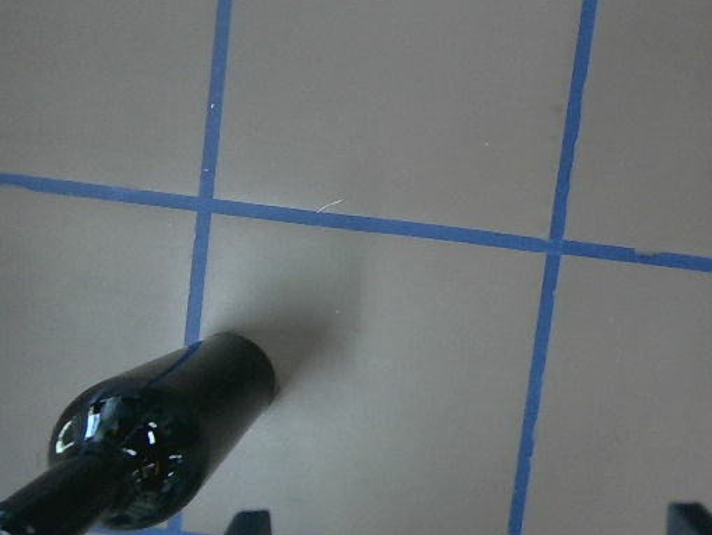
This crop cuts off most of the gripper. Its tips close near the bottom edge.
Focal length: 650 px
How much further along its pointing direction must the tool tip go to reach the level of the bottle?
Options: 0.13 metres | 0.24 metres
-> 0.13 metres
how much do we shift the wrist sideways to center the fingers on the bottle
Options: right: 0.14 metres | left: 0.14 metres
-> left: 0.14 metres
